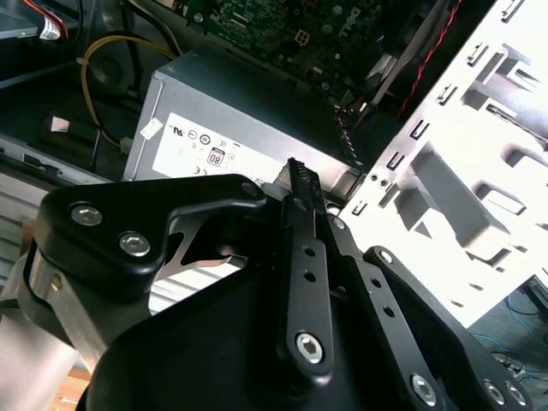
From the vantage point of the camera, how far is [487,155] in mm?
367

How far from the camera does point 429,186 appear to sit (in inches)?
13.81

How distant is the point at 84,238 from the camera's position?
70 mm

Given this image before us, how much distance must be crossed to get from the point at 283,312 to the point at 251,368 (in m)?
0.012

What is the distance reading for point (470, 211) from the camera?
0.277 metres

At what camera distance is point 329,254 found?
111 mm

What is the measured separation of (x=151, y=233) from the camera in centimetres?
7.9

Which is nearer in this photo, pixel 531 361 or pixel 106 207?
pixel 106 207

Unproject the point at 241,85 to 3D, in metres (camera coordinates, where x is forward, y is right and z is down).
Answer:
(0.250, -0.023, -0.087)

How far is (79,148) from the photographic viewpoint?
0.222 metres

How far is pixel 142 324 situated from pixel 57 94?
319 mm

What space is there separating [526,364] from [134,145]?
242.8 cm

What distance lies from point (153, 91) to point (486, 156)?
1.143ft

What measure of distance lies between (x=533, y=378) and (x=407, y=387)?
8.521ft

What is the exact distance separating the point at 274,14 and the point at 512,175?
0.312 meters

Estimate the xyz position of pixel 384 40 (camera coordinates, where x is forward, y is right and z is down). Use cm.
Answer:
(21.9, 7.3, -10.6)

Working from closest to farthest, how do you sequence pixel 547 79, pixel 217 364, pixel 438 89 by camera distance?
pixel 217 364
pixel 438 89
pixel 547 79

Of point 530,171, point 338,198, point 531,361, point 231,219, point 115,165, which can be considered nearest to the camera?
point 231,219

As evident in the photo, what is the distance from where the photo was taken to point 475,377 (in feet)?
0.249

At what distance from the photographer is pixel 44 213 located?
7.2 cm

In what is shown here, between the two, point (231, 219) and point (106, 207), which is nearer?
point (106, 207)

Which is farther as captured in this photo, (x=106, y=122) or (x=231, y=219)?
(x=106, y=122)

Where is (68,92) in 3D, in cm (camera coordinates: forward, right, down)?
(31.7, -19.3, -10.4)
